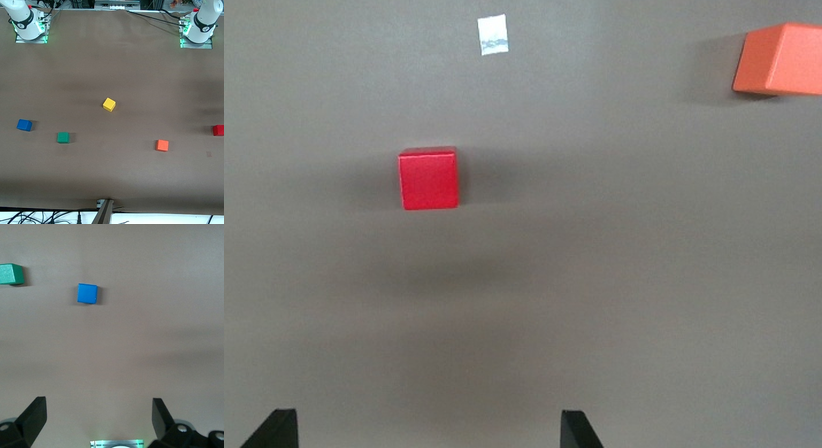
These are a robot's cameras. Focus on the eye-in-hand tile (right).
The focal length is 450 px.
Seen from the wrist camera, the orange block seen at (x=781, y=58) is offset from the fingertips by 26.6 cm right.
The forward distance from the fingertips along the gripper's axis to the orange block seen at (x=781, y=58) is 20.6 cm.
